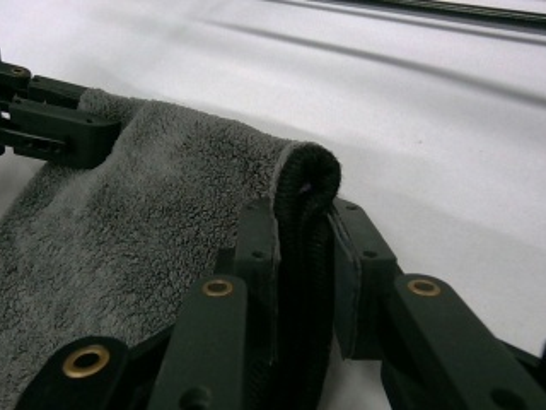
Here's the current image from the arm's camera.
what is distance of the towel at (118, 231) to the camera
If it isn't there, say "missing".
Answer: about 12.1 centimeters
Pixel (314, 159) — depth?
Answer: about 9.3 centimeters
Compute the depth of pixel (104, 202) in camera coordinates.
Answer: about 13.3 centimeters
